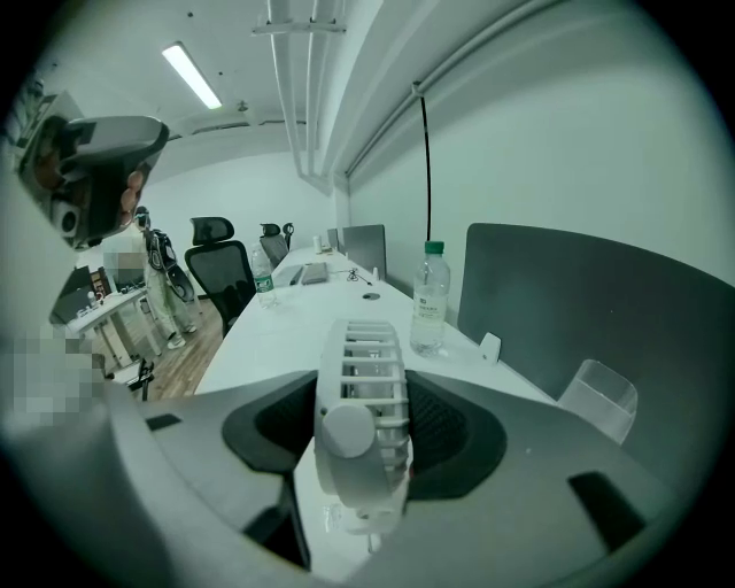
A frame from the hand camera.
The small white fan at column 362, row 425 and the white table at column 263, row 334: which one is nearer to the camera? the small white fan
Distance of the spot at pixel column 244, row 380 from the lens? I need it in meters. about 0.270 meters
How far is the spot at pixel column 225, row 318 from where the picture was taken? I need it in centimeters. about 85.3 centimeters
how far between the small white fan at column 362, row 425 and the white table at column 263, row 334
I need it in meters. about 0.455 meters
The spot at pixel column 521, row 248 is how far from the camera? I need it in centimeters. about 20.5 centimeters
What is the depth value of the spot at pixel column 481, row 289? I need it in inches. about 11.4 inches
